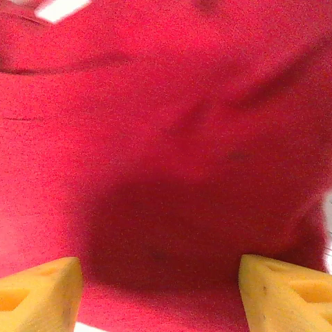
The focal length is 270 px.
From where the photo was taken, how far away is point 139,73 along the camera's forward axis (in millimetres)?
118

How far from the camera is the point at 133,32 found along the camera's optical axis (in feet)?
0.389

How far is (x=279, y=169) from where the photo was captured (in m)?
0.111

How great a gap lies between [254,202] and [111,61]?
3.38 inches

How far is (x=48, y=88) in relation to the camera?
0.393 ft

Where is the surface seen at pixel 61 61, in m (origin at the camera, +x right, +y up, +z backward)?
(-0.047, 0.048, -0.121)

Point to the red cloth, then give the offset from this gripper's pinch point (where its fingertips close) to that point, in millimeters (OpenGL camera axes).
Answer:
(162, 138), offset (0, 47, -22)

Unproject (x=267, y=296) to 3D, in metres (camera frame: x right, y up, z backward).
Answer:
(0.027, -0.035, -0.073)

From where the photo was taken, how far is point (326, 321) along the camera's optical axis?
57mm

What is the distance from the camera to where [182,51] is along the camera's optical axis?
116mm

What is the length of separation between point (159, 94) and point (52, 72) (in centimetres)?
5.0

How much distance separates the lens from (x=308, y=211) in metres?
0.109

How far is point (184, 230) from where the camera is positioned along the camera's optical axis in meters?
0.113

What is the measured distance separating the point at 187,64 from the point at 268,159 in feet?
0.172

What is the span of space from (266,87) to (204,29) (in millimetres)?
36
